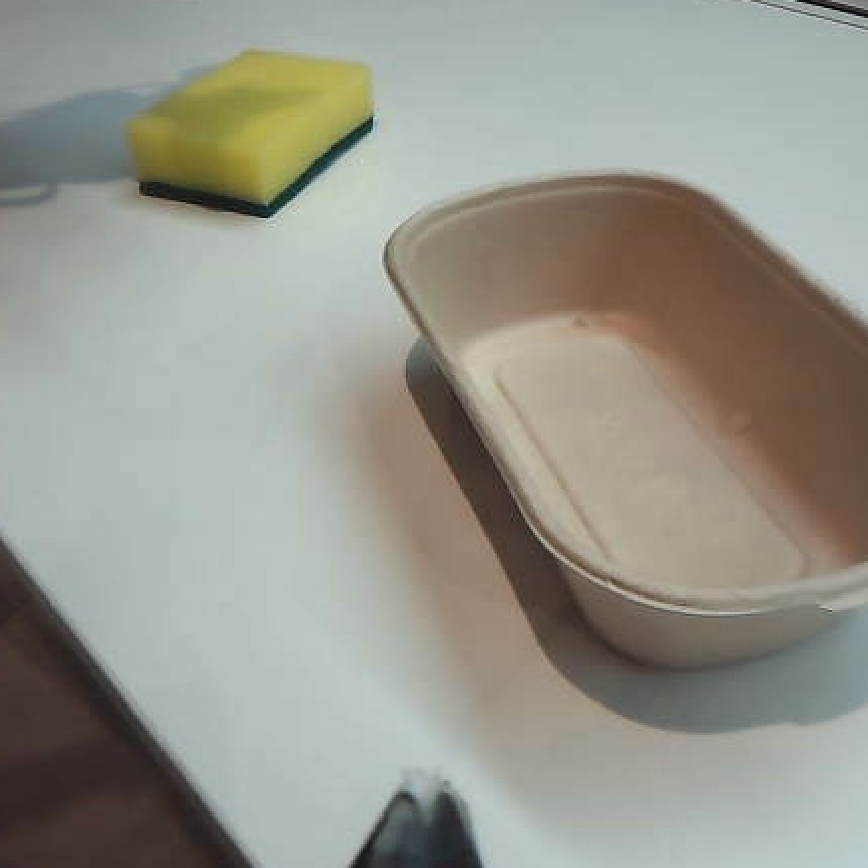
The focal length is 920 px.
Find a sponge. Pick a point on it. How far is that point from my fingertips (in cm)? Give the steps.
Where the fingertips would meet: at (418, 810), depth ≈ 9.6 cm
Sponge: at (235, 142), depth ≈ 38.4 cm
Forward = object depth - fingertip depth = 38.4 - 9.6 = 28.8 cm
Right of the fingertips ≈ -10.3 cm
Down from the fingertips ≈ -16.7 cm
Total distance = sqrt(forward^2 + right^2 + down^2) = sqrt(28.8^2 + (-10.3)^2 + (-16.7)^2) = 34.8 cm
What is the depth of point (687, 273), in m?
0.303
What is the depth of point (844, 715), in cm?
21.2
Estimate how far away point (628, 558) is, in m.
0.245
